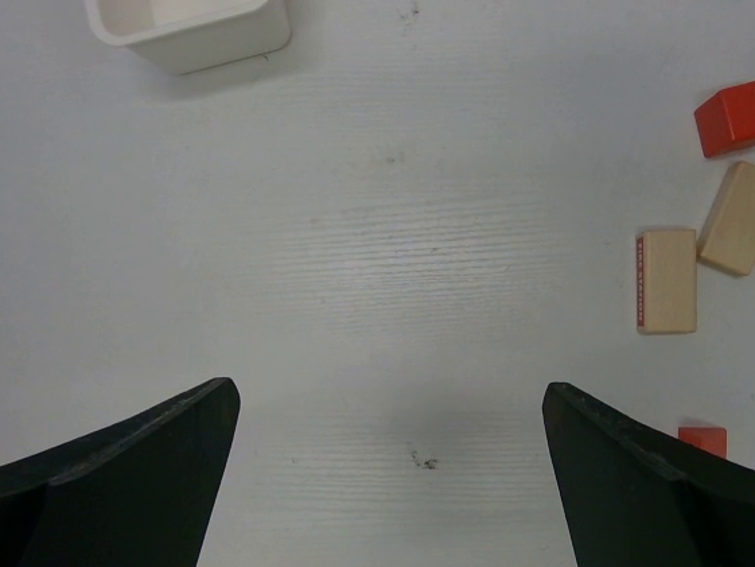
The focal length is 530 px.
In the image, the sideways direction toward the tan block at (744,208) for the gripper is right.
Direction to move the gripper sideways, away from the small red cube at (742,115): left.
The way the small red cube at (742,115) must go, vertically in the frame, to land at the tan block at (744,208) is down.
